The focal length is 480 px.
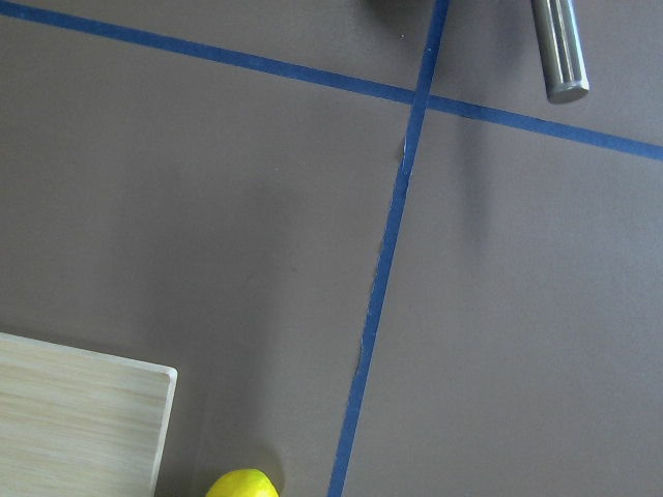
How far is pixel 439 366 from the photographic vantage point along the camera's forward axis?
351 mm

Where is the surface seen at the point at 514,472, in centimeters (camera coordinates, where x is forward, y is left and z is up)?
(35.3, -13.4, -16.7)

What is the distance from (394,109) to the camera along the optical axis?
0.35m

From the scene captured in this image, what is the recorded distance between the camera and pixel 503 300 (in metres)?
0.35

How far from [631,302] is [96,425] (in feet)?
1.30

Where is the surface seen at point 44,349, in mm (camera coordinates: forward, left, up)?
(334, 202, -72)

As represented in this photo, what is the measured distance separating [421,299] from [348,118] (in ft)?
0.47

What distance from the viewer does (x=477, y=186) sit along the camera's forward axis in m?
0.35

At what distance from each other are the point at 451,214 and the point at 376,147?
73mm

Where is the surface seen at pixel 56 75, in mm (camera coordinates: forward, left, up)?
(343, 198, 123)

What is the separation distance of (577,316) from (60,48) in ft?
1.39

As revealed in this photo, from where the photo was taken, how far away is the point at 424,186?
13.78 inches

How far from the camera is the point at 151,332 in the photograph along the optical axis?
13.59 inches

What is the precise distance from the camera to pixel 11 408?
1.085ft

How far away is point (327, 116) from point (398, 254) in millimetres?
113

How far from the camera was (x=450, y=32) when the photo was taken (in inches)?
13.78

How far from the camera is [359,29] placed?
348 millimetres

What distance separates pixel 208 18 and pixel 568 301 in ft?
1.10
